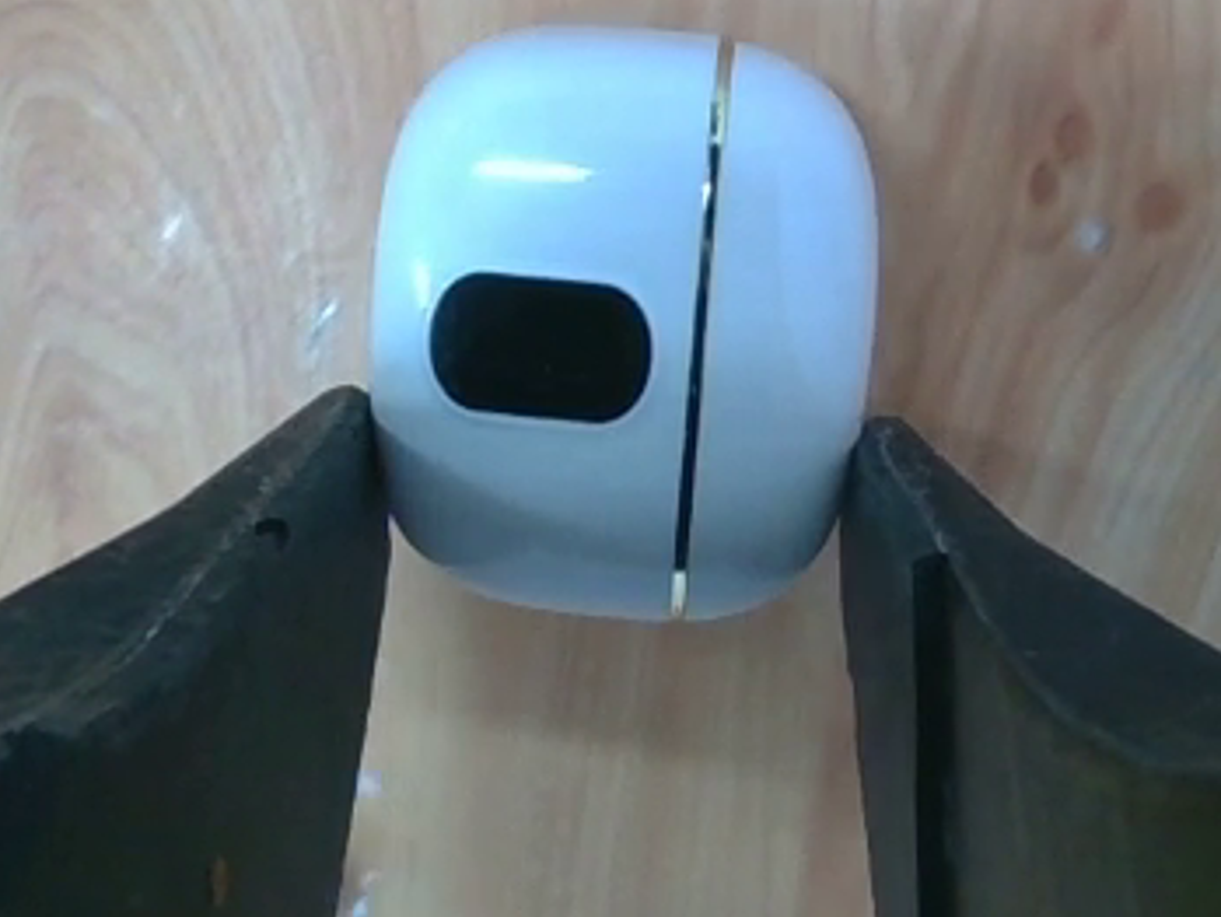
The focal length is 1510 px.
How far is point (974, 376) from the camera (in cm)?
15.0
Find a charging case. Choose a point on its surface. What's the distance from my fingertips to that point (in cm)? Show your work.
Where the fingertips would meet: at (614, 439), depth ~ 14.9 cm
Charging case: at (620, 281), depth ~ 12.9 cm
Ahead = object depth - fingertip depth = 12.9 - 14.9 = -2.0 cm
Right of the fingertips ~ 0.1 cm
Down from the fingertips ~ -1.6 cm
Straight-line distance = sqrt(ahead**2 + right**2 + down**2) = sqrt((-2.0)**2 + 0.1**2 + (-1.6)**2) = 2.6 cm
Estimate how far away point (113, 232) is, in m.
0.16
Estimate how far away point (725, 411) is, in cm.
13.1
